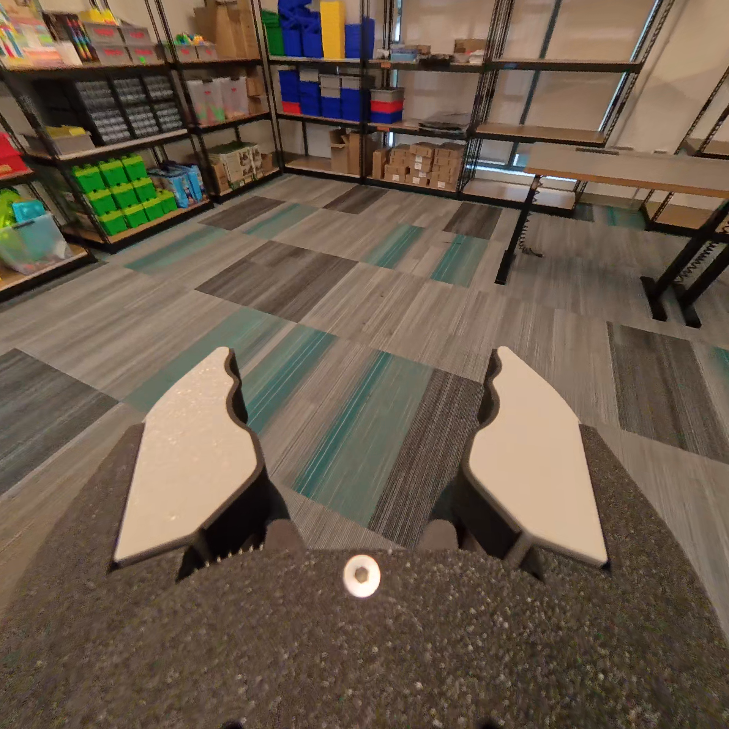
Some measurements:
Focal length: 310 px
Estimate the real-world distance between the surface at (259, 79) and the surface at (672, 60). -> 402 cm
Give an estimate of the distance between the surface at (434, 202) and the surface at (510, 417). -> 402 cm
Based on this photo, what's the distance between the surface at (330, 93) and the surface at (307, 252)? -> 229 cm
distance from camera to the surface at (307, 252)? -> 267 cm
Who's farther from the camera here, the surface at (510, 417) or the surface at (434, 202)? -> The surface at (434, 202)
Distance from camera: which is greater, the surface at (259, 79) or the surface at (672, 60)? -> The surface at (259, 79)
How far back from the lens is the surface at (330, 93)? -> 350 cm
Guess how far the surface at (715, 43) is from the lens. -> 256 cm
